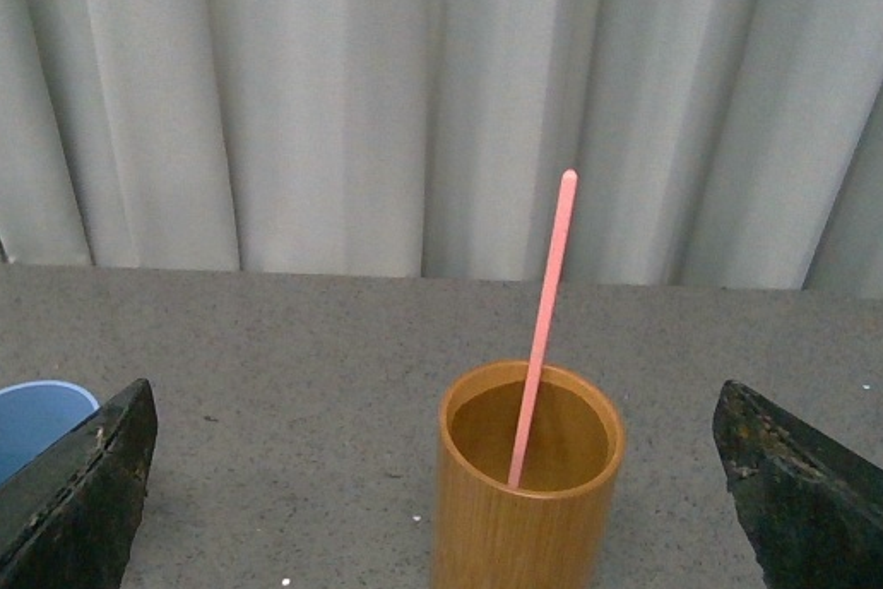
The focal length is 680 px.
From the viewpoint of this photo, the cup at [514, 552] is 0.289 m away.
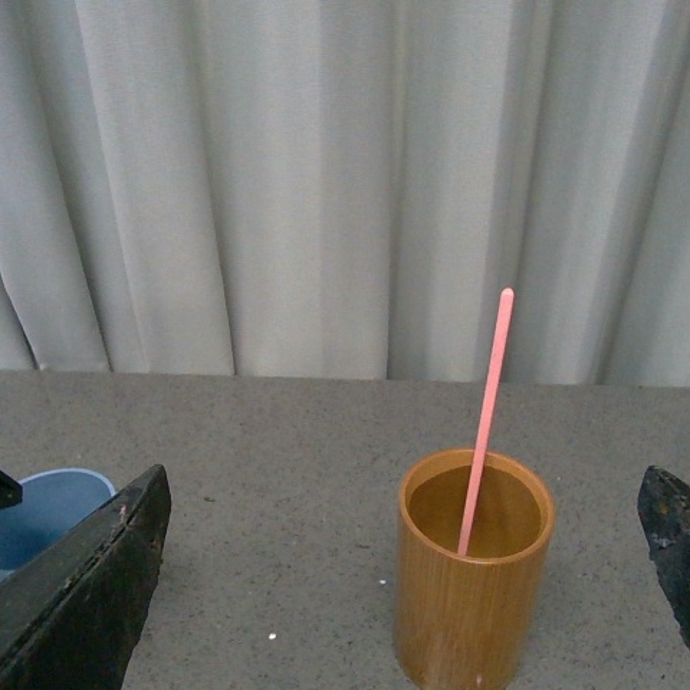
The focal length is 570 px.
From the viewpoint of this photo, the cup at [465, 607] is 0.287 m away.
